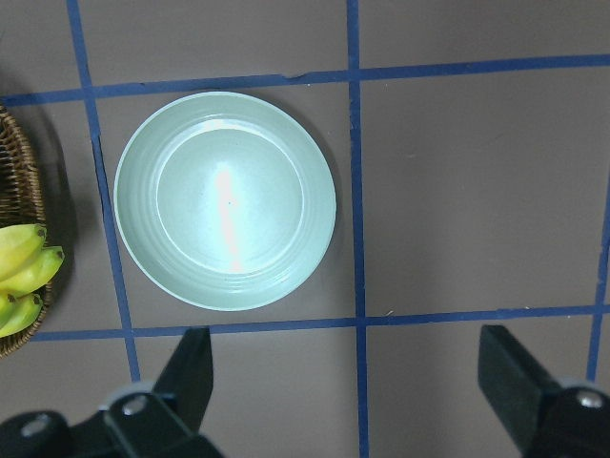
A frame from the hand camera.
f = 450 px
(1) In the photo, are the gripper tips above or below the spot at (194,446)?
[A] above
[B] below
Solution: A
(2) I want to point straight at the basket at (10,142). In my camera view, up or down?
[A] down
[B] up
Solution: B
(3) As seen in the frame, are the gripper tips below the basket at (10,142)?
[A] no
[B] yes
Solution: B
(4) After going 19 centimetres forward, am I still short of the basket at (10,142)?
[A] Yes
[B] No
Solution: A
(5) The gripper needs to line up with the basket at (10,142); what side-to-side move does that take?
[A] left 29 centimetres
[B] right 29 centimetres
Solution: A
